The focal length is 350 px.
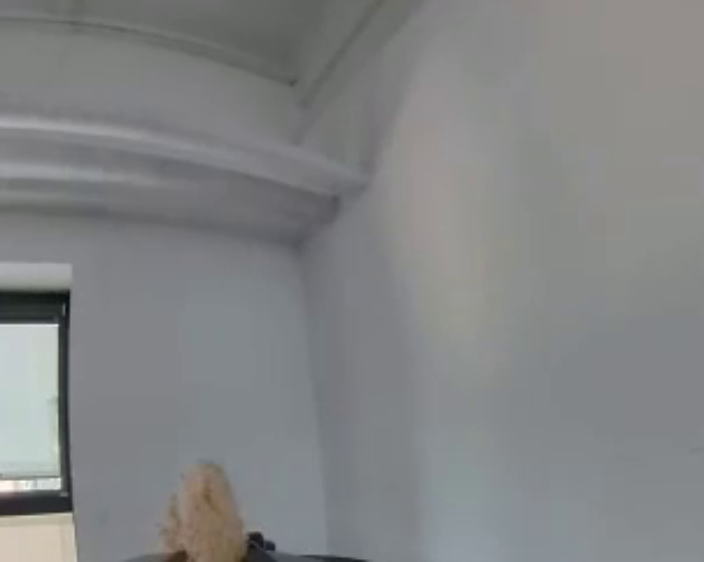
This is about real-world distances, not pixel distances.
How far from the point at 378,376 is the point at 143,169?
1092 mm

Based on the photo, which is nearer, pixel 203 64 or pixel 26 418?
pixel 26 418

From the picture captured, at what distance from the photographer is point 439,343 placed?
3.569 feet

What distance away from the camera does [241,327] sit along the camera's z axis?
140.4cm

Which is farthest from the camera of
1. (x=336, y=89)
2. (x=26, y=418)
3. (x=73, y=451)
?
(x=336, y=89)

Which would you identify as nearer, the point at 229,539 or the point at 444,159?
the point at 229,539

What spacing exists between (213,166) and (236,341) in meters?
0.682

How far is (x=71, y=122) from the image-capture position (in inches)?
31.71

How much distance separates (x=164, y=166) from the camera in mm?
1133

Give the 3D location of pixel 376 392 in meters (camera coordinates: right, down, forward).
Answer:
(0.099, 0.385, 1.237)

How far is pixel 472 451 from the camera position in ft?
3.037

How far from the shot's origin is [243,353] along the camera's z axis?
136.2 centimetres

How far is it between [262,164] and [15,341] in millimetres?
1320

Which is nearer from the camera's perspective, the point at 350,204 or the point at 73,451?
the point at 73,451

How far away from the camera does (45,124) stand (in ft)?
2.494

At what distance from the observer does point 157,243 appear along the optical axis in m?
1.310

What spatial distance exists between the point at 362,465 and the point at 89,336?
1108mm

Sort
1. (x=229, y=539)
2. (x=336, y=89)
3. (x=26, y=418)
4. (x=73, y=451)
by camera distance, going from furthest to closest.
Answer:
(x=336, y=89), (x=26, y=418), (x=73, y=451), (x=229, y=539)

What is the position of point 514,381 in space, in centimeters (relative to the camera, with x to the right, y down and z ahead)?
(41.6, 22.8, 89.1)

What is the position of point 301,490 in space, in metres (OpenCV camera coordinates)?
(-0.159, 0.842, 1.265)

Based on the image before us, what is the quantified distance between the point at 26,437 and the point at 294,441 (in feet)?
4.007

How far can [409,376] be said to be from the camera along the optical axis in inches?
45.12

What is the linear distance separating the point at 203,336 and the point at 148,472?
0.568m
